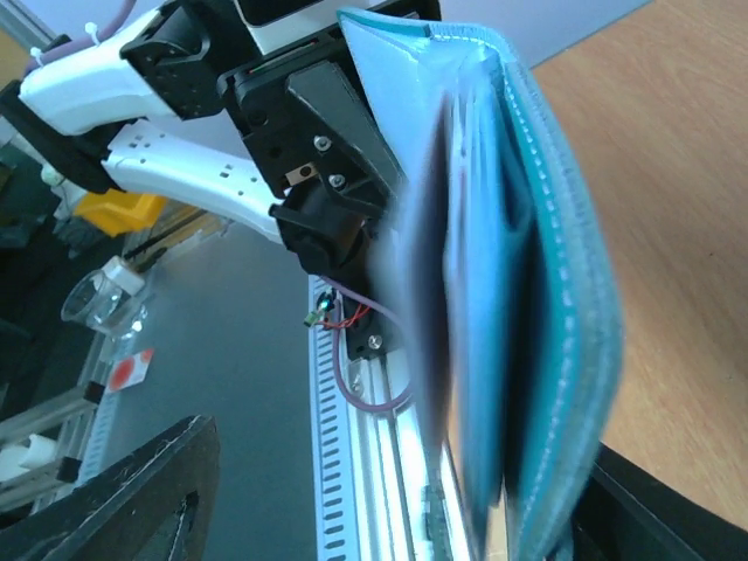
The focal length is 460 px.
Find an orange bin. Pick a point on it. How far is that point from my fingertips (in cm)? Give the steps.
Where the fingertips would meet: at (373, 440), depth ≈ 9.5 cm
Orange bin: at (118, 213), depth ≈ 78.8 cm
Forward = object depth − fingertip depth = 78.8 − 9.5 = 69.3 cm
Right of the fingertips ≈ -43.6 cm
Down from the fingertips ≈ -14.4 cm
Total distance = √(forward² + right² + down²) = √(69.3² + (-43.6)² + (-14.4)²) = 83.1 cm
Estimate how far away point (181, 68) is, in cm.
27.2
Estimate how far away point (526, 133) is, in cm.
6.1
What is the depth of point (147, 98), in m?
0.328
